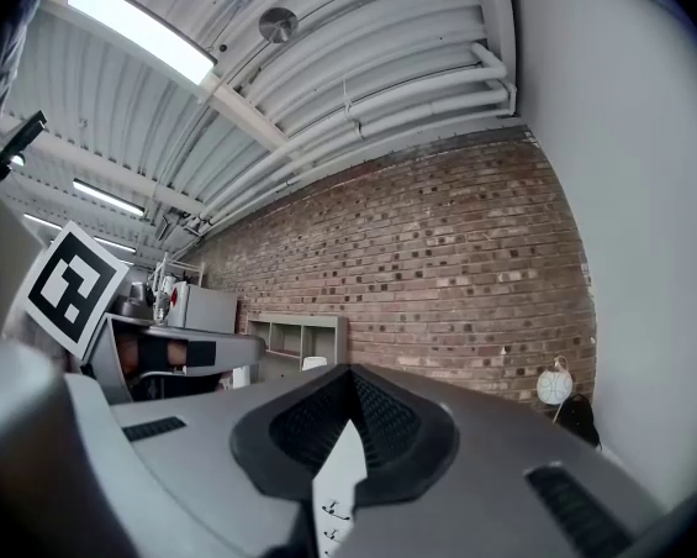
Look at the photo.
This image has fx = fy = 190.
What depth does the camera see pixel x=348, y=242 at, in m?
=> 1.259
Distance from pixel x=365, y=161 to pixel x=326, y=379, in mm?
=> 1619
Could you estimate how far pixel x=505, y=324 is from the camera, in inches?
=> 28.6
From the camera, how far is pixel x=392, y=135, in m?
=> 1.085
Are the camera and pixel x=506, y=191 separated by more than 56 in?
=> nope
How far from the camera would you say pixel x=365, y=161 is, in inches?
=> 53.2
